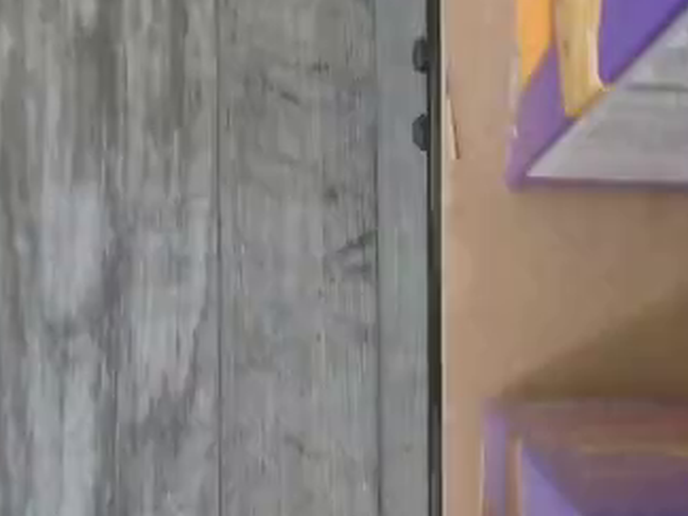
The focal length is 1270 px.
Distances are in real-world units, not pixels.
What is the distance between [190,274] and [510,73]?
0.121m

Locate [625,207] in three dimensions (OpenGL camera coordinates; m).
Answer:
(0.070, 0.013, -0.313)

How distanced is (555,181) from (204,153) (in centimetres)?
12.6

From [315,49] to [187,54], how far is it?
3.8cm

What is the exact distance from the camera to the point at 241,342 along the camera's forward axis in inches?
15.03

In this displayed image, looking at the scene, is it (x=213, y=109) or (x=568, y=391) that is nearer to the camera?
(x=568, y=391)

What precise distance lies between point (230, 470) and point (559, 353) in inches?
4.59

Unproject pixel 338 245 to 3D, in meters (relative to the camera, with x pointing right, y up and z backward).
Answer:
(-0.002, 0.004, -0.383)

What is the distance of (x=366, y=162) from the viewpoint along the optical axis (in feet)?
1.262

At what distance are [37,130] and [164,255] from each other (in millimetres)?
52

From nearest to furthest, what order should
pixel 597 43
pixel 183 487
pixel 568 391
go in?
1. pixel 597 43
2. pixel 568 391
3. pixel 183 487

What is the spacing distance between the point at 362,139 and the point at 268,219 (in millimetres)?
37

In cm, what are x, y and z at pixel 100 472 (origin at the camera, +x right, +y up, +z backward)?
(-7.1, -6.3, -38.0)

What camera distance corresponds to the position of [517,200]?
0.315 m

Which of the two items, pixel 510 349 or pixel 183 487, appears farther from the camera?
pixel 183 487

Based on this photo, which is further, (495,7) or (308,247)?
(308,247)

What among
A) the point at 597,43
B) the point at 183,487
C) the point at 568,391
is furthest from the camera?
the point at 183,487

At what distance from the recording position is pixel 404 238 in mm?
383

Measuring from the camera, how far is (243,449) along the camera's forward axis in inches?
14.96

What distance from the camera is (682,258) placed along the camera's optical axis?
31.2 centimetres

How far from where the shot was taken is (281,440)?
1.247ft

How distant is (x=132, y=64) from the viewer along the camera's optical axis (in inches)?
15.23

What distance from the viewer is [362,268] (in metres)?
0.383
